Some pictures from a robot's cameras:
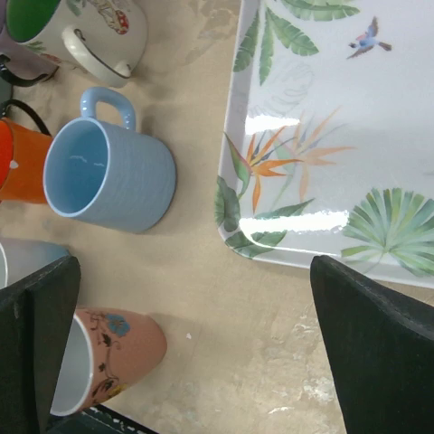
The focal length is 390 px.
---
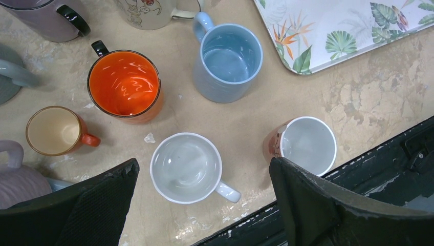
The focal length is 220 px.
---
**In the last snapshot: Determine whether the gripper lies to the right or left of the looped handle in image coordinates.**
right

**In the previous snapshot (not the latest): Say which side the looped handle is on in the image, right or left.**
left

